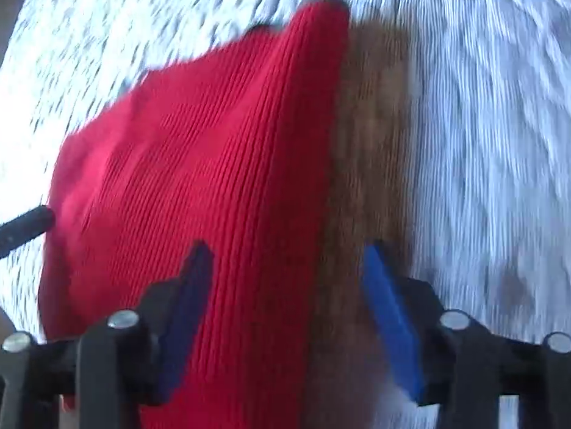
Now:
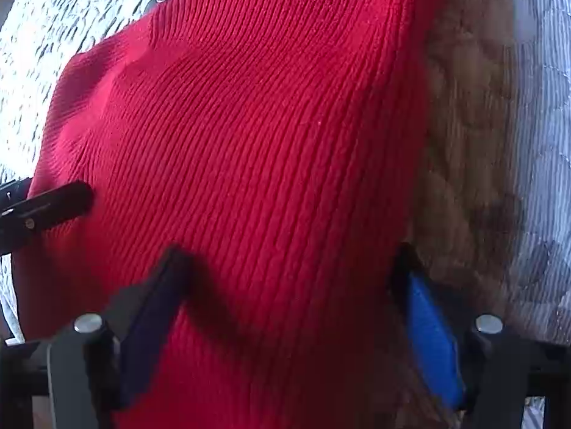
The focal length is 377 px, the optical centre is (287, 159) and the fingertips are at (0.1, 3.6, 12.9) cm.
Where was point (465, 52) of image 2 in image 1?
[363, 116]
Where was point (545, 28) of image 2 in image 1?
[429, 87]
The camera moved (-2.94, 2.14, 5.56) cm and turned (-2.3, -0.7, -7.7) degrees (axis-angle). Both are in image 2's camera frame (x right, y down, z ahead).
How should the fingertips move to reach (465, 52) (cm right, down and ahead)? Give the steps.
In image 1: (363, 116)
Lens distortion: too large to triangulate
Depth: about 14.0 cm
Right of the camera: about 7.4 cm
Down from the camera: about -4.4 cm
From the fingertips = (right, down, depth) - fingertips = (7.4, -4.4, 14.0) - (0.1, 3.6, 12.9) = (7.3, -8.0, 1.1) cm
Is that point where the fingertips would close? no
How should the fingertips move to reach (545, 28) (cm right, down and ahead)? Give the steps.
In image 1: (429, 87)
Lens distortion: too large to triangulate
Depth: about 12.6 cm
Right of the camera: about 11.1 cm
Down from the camera: about -5.6 cm
From the fingertips = (right, down, depth) - fingertips = (11.1, -5.6, 12.6) - (0.1, 3.6, 12.9) = (11.0, -9.2, -0.3) cm
Is that point where the fingertips would close? no
